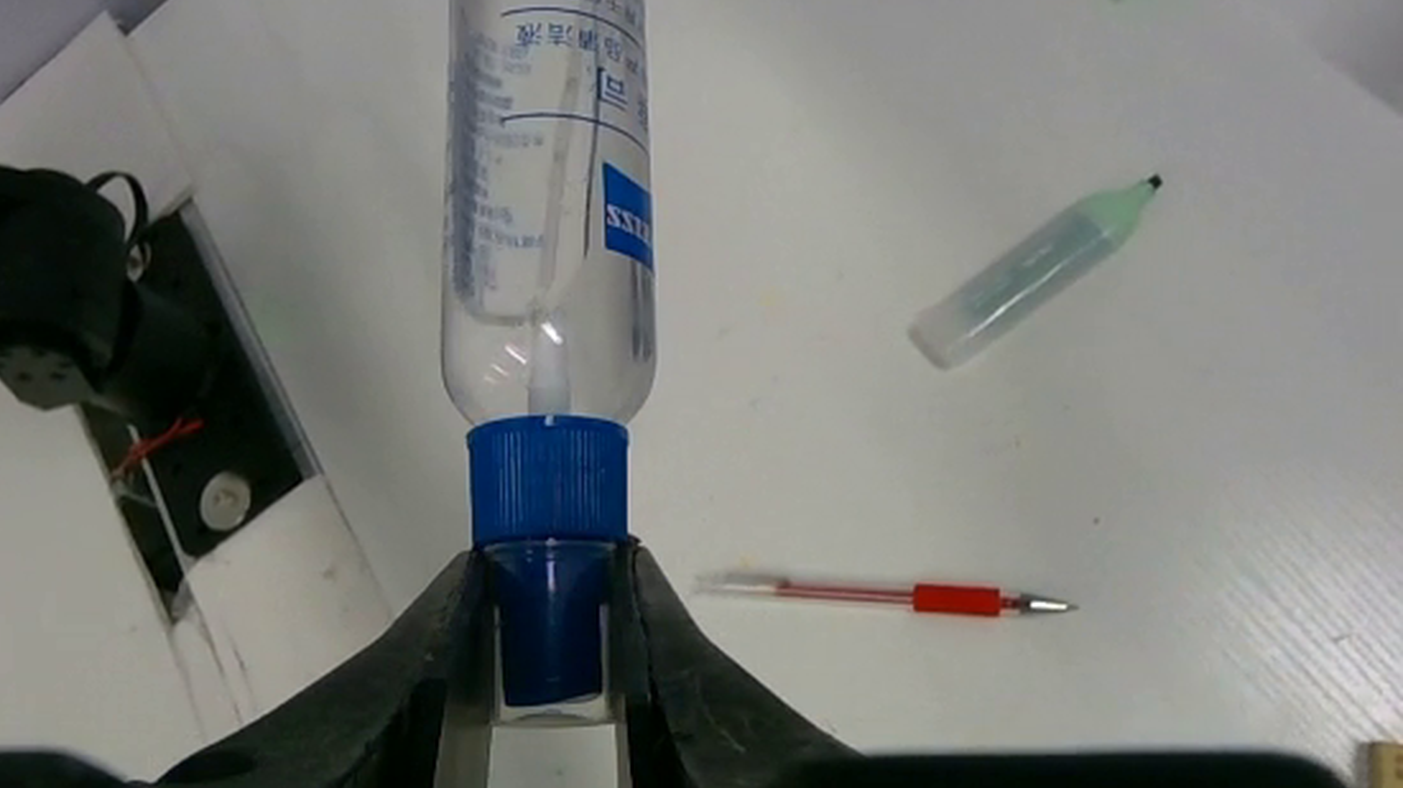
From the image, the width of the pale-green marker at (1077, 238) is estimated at 1 inch.
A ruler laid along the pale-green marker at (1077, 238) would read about 4 inches.
